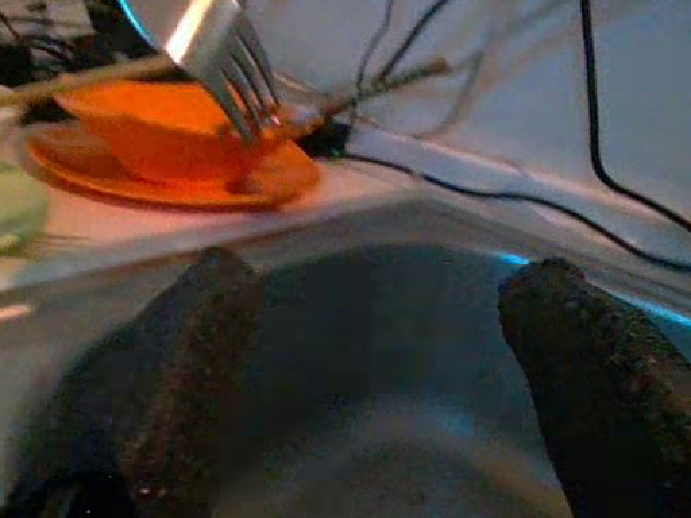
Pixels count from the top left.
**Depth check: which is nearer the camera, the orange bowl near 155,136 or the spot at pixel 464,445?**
the orange bowl near 155,136

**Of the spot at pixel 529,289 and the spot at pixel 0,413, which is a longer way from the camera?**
the spot at pixel 0,413

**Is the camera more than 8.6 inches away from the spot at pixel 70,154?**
yes

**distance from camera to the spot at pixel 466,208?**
roughly 18.1 inches

